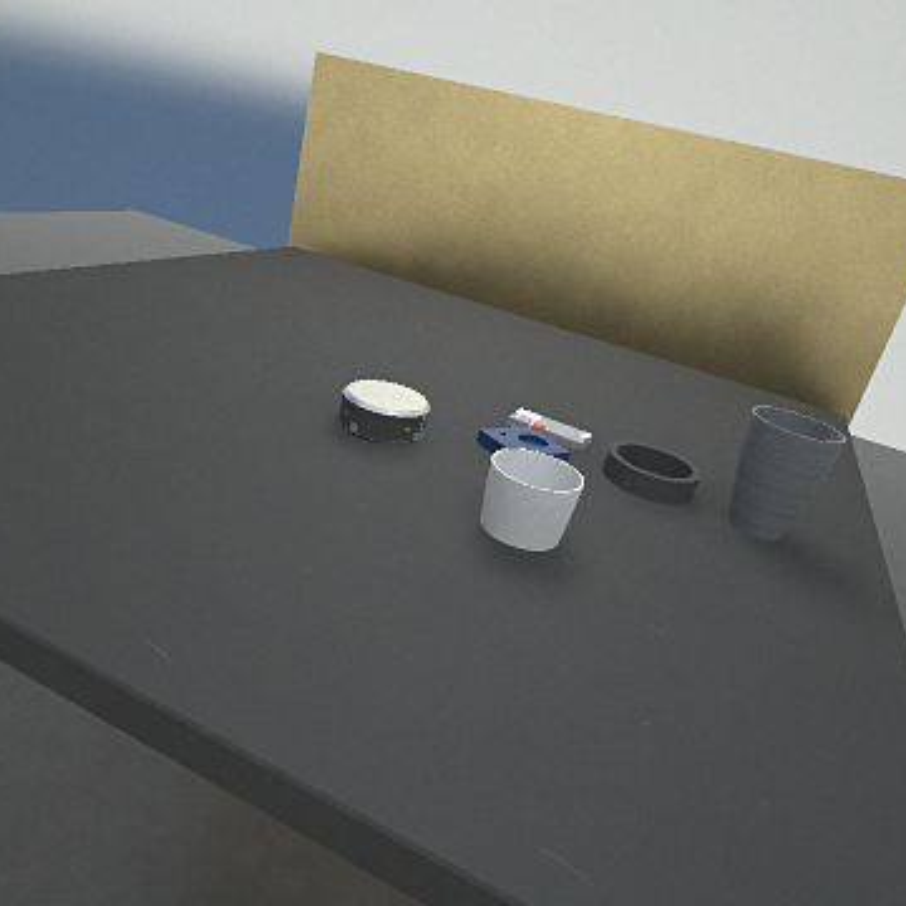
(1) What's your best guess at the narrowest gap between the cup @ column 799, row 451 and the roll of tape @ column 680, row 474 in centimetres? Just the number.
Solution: 3.1
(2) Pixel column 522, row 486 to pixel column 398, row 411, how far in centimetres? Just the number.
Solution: 18.0
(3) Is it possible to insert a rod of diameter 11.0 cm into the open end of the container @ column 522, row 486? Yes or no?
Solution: No
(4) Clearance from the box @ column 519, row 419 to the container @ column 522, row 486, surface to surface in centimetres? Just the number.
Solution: 18.2
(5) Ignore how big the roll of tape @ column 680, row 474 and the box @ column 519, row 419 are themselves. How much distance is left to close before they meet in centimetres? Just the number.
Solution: 2.9
